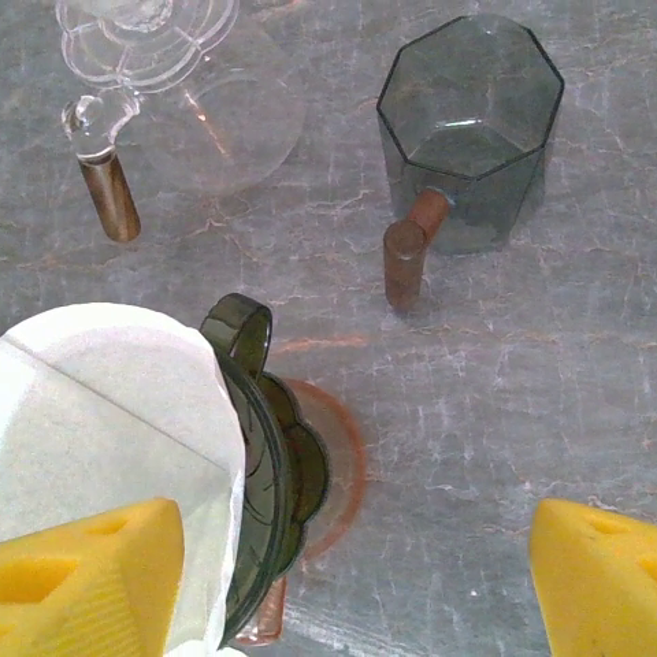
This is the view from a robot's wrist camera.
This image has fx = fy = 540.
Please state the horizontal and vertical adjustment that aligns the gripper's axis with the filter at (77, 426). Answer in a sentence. The in-plane displacement from the gripper axis to the filter at (77, 426) amounts to 82 mm to the left and 23 mm down.
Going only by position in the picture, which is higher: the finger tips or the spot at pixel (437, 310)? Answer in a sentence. The spot at pixel (437, 310) is higher in the picture.
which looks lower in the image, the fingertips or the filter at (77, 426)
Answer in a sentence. The fingertips are lower in the image.
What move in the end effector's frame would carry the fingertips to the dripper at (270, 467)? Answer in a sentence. Go 26 mm to the left, 38 mm down and 59 mm forward.
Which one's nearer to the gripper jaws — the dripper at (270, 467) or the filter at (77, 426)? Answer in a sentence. The dripper is the closer one.
